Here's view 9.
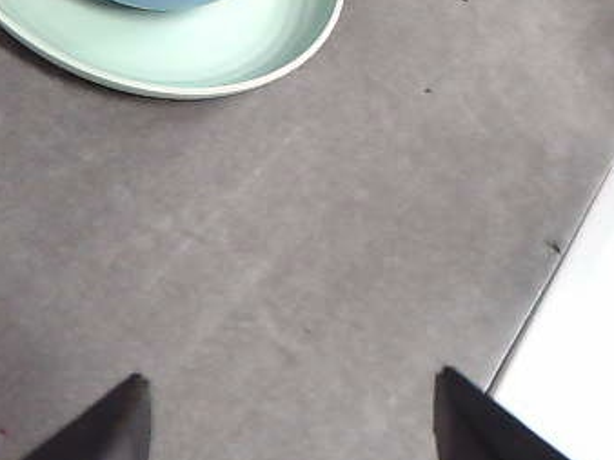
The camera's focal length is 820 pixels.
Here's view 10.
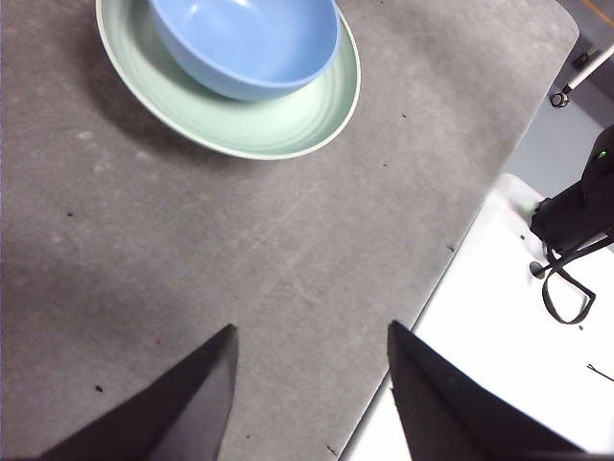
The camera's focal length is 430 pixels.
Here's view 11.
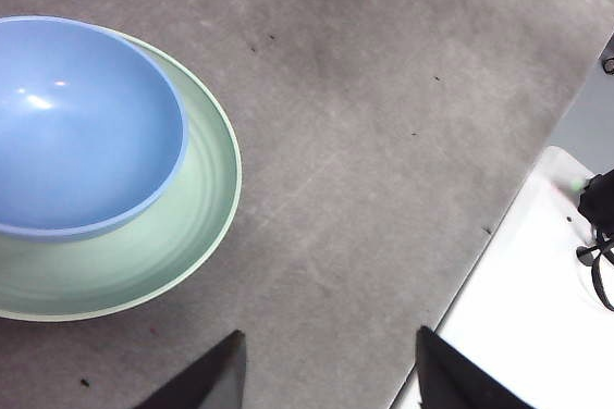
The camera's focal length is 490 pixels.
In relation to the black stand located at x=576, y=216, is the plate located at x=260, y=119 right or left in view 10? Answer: left
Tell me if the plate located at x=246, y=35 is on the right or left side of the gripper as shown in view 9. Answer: left
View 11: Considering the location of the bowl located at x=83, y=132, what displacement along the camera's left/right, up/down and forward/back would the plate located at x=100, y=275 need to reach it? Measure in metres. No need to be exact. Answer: left by 0.02; up by 0.08; forward by 0.02
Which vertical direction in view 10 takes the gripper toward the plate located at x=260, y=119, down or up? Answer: up
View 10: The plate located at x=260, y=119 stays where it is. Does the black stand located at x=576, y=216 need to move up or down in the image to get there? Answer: up
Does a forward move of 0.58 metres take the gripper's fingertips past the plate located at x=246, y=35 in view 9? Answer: yes
